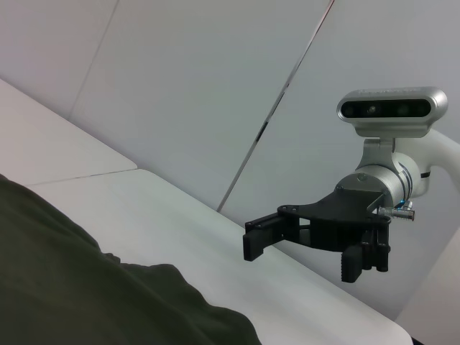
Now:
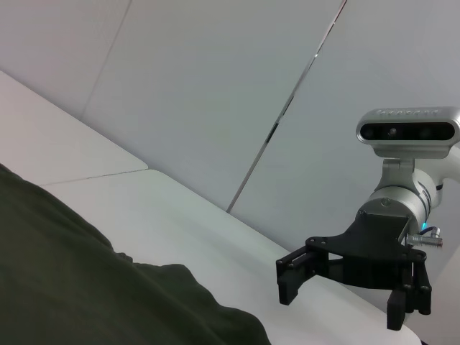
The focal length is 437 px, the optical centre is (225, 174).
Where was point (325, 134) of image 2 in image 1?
[315, 132]
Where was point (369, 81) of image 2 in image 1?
[358, 79]
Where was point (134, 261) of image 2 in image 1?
[122, 261]
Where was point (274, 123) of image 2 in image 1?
[264, 122]
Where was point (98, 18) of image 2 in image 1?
[86, 16]
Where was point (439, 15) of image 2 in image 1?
[427, 12]
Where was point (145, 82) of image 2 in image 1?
[133, 81]
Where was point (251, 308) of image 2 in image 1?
[242, 308]
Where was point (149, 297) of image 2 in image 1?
[137, 297]
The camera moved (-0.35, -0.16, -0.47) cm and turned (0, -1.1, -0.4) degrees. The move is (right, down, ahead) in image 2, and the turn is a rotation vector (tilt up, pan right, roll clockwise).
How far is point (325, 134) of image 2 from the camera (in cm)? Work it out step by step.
Match in image 1: (315, 132)
Lens distortion: small
With the camera's turn undone = (315, 132) rotated by (0, 1.1, 0.4) degrees = (324, 132)
Disparity in y = 132 − 134 = -2 px, too small to triangulate
Depth by eye ≈ 74.3 cm
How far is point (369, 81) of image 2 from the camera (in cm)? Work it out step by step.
Match in image 1: (358, 79)
Lens distortion: small
With the camera's turn undone = (358, 79) rotated by (0, 1.1, 0.4) degrees = (368, 79)
Disparity in y = 79 − 81 = -2 px, too small to triangulate
Depth by eye ≈ 71.4 cm
